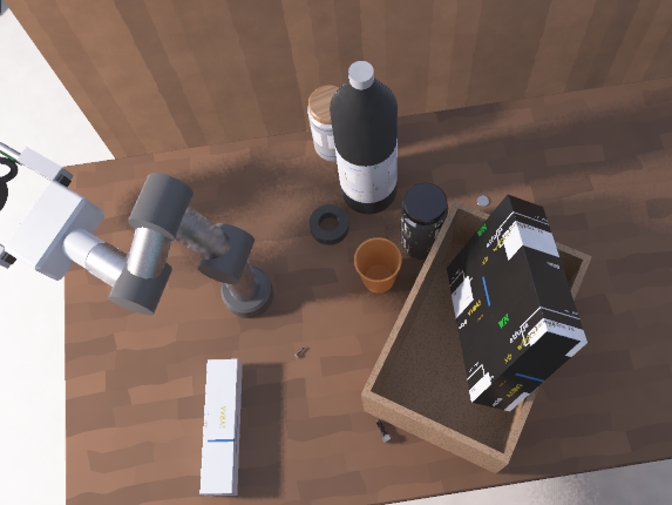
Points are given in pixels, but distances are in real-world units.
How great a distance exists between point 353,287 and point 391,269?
62 millimetres

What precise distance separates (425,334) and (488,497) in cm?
70.3

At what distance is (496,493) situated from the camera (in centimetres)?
163.4

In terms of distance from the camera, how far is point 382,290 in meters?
1.119

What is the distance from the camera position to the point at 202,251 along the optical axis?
0.946 metres

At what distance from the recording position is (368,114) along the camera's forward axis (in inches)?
37.31

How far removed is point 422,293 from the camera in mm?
1066

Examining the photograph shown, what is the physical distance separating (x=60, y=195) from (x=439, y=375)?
562 mm

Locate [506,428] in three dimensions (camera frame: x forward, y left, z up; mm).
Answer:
(1043, -237, -244)

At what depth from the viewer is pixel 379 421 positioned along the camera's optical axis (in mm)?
1054

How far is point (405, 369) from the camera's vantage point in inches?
42.70

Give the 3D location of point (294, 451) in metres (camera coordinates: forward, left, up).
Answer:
(1.056, 0.057, -0.277)

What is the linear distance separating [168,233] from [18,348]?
114.0 cm

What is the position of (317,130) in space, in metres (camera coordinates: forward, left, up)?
(1.143, 0.027, 0.182)

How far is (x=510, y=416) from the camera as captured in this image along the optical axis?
1049mm

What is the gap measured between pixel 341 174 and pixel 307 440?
383mm

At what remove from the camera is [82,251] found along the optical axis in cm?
94.7

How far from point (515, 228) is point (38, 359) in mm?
1310
